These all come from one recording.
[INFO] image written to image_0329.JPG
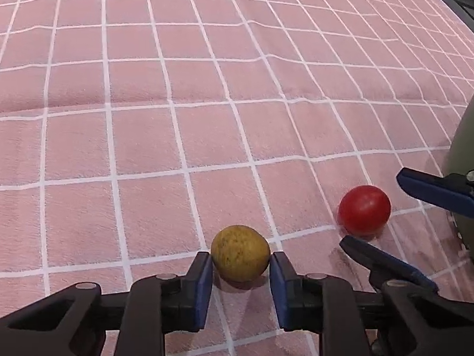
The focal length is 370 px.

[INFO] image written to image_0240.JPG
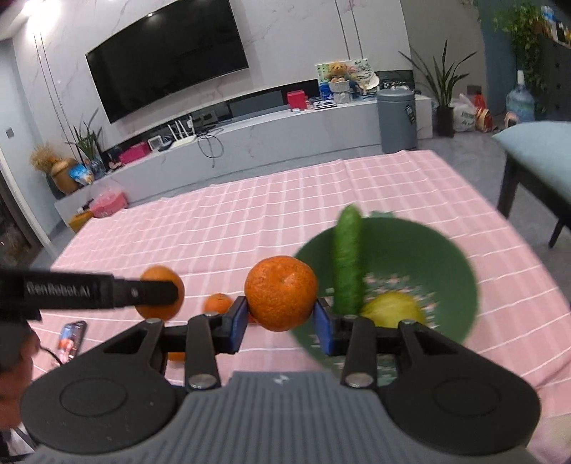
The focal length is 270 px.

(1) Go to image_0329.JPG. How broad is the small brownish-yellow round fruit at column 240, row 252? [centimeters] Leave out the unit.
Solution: 2.6
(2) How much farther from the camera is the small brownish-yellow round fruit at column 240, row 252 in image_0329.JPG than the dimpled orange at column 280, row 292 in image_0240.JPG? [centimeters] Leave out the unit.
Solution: 2.2
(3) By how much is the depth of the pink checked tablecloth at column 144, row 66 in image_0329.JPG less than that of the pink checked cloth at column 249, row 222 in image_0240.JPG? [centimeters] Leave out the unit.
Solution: 28.3
